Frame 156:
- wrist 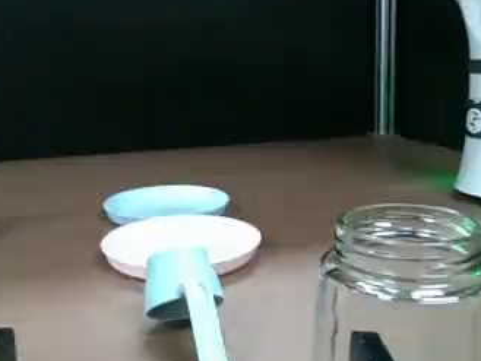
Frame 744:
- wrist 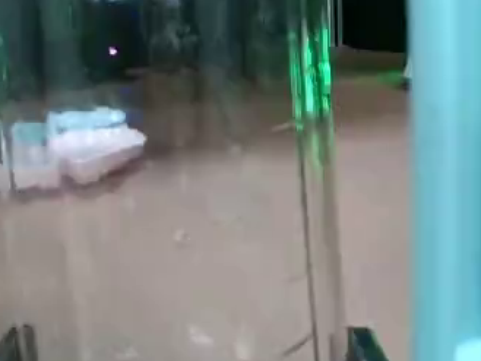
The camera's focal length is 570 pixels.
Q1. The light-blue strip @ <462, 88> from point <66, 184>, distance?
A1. approximately 0.068m

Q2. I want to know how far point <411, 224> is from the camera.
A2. approximately 0.305m

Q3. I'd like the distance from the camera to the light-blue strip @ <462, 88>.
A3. approximately 0.091m

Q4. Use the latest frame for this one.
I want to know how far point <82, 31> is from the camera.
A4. approximately 0.094m

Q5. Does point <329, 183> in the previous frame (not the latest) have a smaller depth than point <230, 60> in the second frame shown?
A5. no

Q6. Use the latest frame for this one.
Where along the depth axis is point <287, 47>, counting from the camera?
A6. approximately 0.106m

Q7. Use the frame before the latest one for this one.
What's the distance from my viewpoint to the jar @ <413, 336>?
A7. approximately 0.202m

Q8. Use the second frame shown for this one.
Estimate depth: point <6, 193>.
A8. approximately 0.097m

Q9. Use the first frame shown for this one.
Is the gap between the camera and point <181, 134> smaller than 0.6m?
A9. no

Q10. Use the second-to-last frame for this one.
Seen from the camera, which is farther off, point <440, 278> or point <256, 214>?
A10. point <256, 214>

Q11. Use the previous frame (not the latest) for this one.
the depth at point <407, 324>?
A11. approximately 0.202m

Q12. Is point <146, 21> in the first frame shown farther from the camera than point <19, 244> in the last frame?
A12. yes

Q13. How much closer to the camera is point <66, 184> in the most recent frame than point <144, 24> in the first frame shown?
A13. 1.207m

